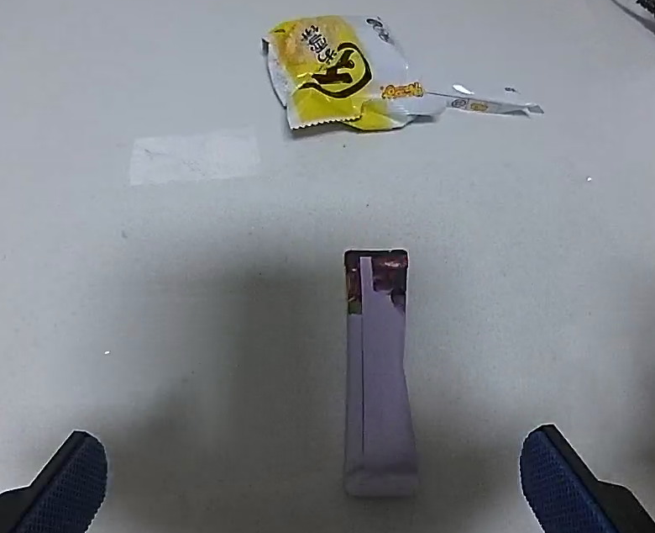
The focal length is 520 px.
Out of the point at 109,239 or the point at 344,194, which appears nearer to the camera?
the point at 109,239

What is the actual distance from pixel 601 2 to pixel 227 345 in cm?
46.5

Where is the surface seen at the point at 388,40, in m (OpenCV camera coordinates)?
(0.034, -0.126, 0.268)

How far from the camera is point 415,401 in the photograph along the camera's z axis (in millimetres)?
196

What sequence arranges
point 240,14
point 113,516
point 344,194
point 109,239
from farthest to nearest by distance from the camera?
point 240,14
point 344,194
point 109,239
point 113,516

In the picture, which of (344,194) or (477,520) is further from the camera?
(344,194)

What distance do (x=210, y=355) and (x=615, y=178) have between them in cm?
25.1

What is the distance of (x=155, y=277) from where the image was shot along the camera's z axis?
20.8cm

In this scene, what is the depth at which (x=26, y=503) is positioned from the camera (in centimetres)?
7.2

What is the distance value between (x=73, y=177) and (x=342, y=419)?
0.555 feet

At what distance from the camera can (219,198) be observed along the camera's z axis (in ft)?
0.759

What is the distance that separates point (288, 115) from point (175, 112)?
6.5 centimetres

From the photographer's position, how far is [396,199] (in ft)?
0.795

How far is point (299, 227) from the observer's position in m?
0.229

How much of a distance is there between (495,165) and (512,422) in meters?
0.136

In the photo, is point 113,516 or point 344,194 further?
point 344,194

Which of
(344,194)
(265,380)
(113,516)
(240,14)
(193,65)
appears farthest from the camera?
(240,14)

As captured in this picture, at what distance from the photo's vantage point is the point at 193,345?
0.196m

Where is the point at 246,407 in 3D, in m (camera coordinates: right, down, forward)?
(-0.030, 0.052, 0.187)

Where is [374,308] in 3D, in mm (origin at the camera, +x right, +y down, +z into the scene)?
(19, 17, 207)

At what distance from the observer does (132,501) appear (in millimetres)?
164

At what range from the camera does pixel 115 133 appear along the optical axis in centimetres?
24.4

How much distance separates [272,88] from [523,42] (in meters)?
0.194
